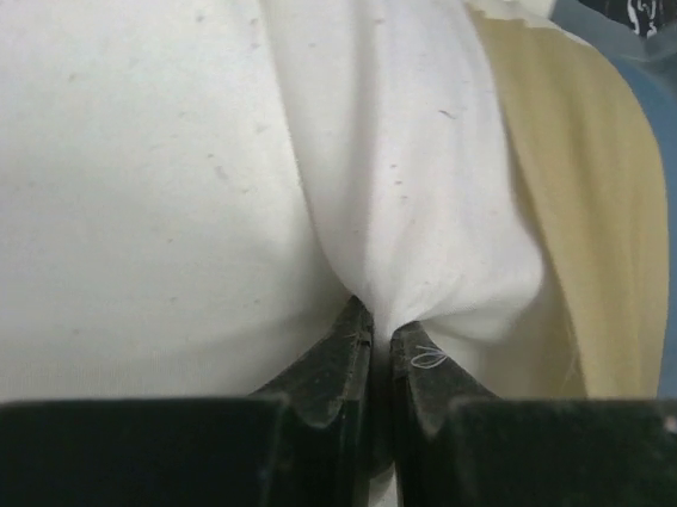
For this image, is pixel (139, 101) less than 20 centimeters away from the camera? yes
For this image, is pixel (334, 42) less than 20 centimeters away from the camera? yes
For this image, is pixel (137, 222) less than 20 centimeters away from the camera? yes
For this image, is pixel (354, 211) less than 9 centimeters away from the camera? no
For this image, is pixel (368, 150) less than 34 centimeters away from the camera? yes
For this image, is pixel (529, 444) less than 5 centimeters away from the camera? yes
